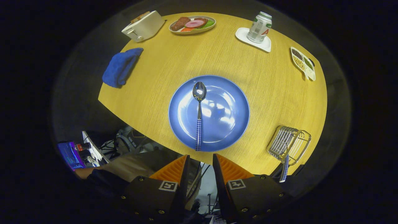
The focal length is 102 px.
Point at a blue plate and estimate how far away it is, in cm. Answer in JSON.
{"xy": [226, 121], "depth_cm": 25.3}
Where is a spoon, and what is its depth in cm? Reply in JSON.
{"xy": [198, 116], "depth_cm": 25.1}
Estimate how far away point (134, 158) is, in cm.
26.2
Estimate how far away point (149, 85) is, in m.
0.28
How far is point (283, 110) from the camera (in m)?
0.23
